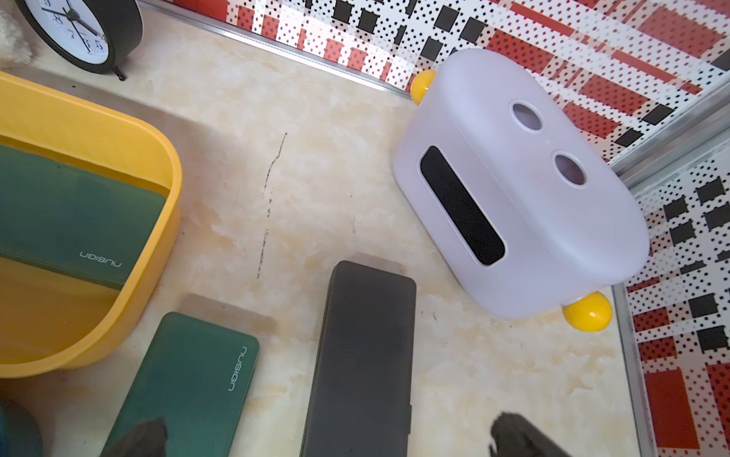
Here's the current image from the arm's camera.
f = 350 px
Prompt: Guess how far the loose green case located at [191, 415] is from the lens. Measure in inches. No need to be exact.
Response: About 8 inches.

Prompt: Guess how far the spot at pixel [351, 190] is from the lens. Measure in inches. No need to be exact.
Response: About 14 inches.

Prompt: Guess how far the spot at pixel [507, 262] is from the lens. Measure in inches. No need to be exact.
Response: About 11 inches.

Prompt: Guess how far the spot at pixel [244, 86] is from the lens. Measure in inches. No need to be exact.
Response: About 15 inches.

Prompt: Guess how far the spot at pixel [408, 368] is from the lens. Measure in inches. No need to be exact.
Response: About 10 inches.

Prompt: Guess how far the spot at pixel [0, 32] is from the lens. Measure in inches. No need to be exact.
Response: About 11 inches.

